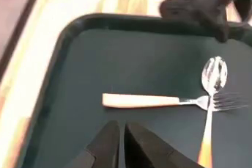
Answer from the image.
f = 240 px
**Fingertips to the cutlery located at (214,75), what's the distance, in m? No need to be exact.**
0.31 m

